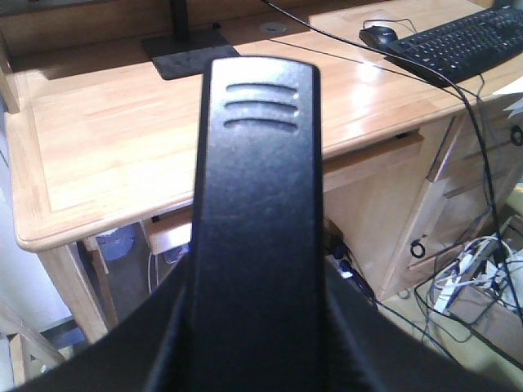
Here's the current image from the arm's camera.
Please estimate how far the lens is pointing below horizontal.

45°.

